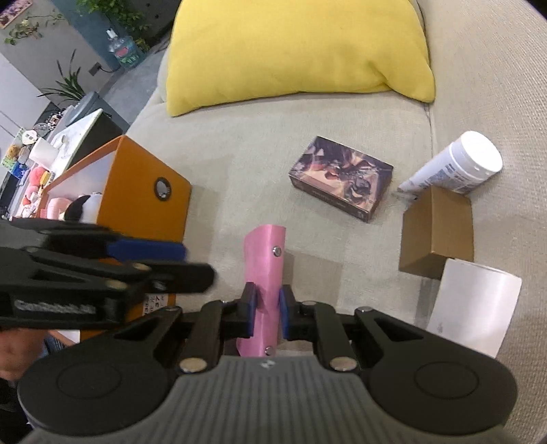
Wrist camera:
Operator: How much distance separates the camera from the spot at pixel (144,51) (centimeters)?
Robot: 207.4 centimeters from the camera.
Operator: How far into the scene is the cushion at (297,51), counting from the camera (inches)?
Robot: Somewhere near 10.4 inches.
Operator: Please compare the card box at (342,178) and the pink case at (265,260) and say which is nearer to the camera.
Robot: It's the pink case.
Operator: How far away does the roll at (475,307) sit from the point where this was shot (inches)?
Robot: 4.4 inches, roughly.
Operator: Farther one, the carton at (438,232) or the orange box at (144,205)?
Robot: The orange box, it's more distant.
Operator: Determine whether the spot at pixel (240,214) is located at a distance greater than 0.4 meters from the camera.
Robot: no
